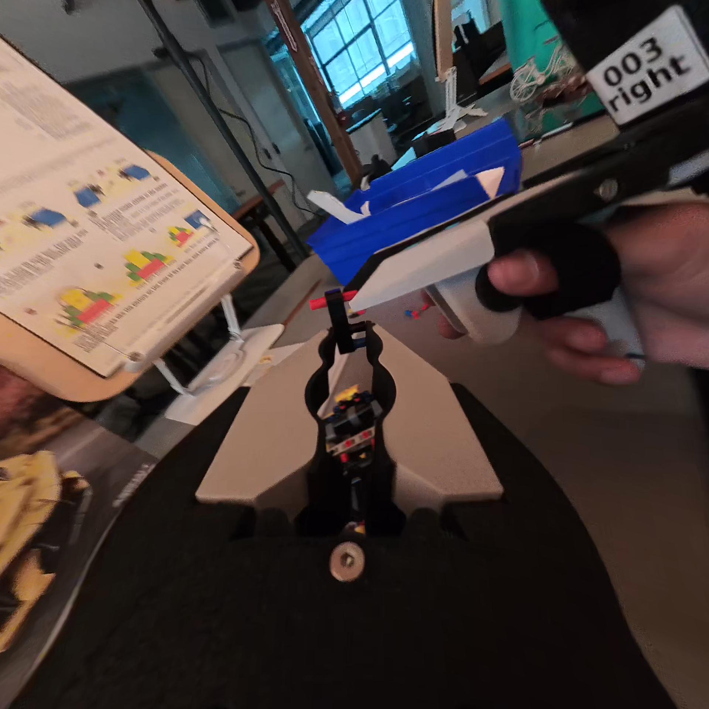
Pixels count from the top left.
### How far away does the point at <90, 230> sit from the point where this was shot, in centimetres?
Approx. 38.2 cm.

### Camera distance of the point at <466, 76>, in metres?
Approx. 3.970 m.

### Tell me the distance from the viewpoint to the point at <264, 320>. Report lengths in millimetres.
Approx. 634 mm.

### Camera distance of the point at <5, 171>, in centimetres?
Approx. 35.6 cm.

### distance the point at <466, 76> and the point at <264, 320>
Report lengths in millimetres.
Approx. 5212 mm.

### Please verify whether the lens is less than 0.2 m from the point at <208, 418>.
Yes.

